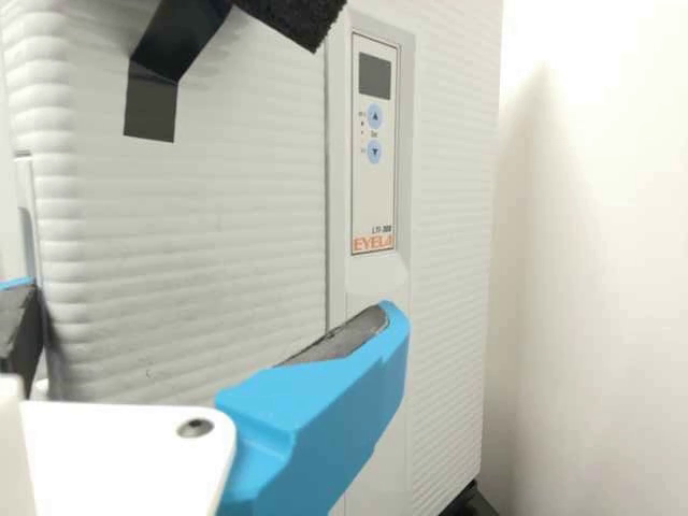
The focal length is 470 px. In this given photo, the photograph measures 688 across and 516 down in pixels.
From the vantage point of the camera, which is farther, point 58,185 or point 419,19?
point 419,19

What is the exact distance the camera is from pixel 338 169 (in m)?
0.15

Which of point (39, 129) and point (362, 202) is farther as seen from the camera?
point (362, 202)

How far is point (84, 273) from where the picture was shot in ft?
0.36

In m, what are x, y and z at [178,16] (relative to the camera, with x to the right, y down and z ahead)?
(-0.035, -0.051, 0.099)

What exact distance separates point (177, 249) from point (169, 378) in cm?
3.4

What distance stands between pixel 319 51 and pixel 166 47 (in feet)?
0.16

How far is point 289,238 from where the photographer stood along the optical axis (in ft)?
0.46

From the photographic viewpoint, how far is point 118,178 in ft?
0.36

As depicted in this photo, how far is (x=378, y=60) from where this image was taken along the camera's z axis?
152 mm

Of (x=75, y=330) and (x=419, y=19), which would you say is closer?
(x=75, y=330)

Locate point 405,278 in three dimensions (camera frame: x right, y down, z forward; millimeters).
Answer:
(21, 8, 170)

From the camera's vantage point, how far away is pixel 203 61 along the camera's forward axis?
11.9cm

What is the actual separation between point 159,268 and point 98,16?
0.06 meters

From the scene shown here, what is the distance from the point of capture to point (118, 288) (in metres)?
0.11

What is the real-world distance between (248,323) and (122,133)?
0.06m

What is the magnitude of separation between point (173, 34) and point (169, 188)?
0.04 m

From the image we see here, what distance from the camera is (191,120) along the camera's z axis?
11.9cm

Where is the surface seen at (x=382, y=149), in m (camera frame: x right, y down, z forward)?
(0.011, -0.036, 0.157)

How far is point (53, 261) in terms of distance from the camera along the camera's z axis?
0.352 feet

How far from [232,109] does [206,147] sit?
0.042 feet
